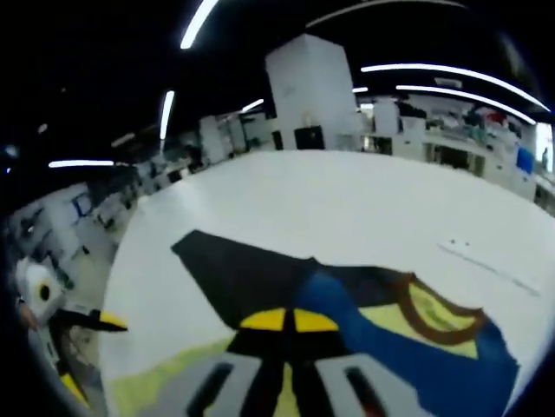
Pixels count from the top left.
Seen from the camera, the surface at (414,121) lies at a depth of 1436 mm.
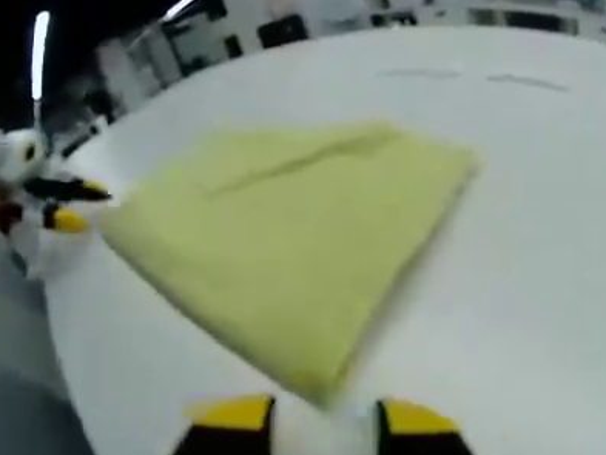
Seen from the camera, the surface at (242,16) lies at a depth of 2689 mm.
